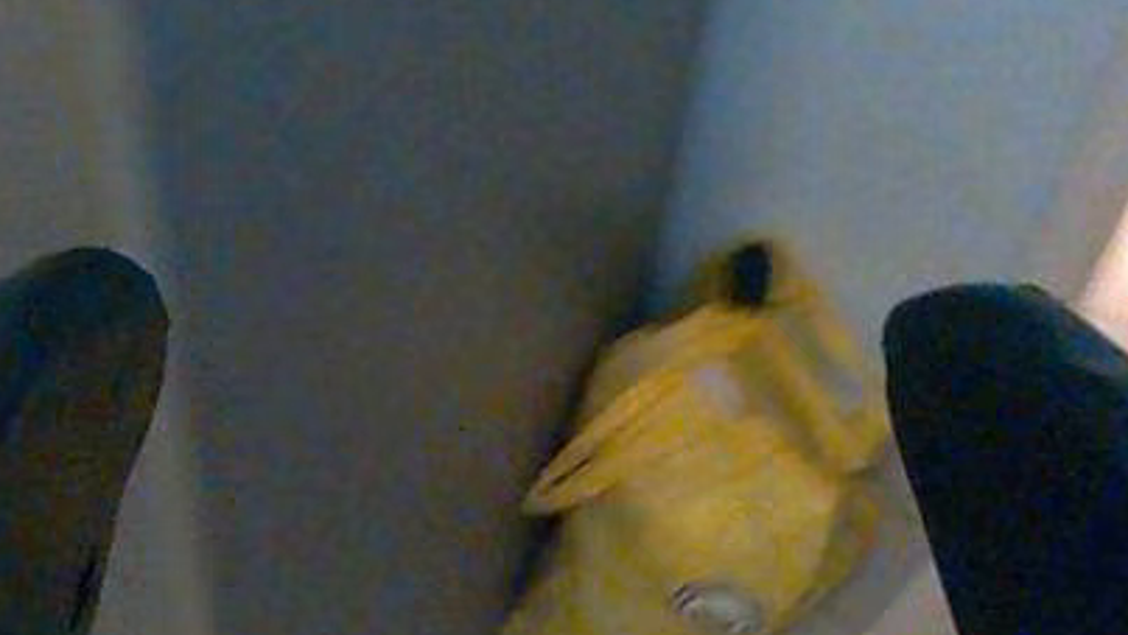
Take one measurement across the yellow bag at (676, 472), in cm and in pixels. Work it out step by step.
Physical span ~ 21.6 cm
Edge pixels: (594, 374), (797, 617)
Span in the image = sqrt((797 - 594)**2 + (617 - 374)**2) = 317 px
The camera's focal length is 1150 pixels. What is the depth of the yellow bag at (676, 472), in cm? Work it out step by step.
Depth = focal length * physical span / span in the image = 1150 * 21.6 / 317 = 78.4 cm
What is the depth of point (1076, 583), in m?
0.074
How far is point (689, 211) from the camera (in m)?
0.987
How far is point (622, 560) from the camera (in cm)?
82.7
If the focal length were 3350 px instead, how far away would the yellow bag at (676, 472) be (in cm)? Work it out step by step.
Depth = focal length * physical span / span in the image = 3350 * 21.6 / 317 = 228.3 cm
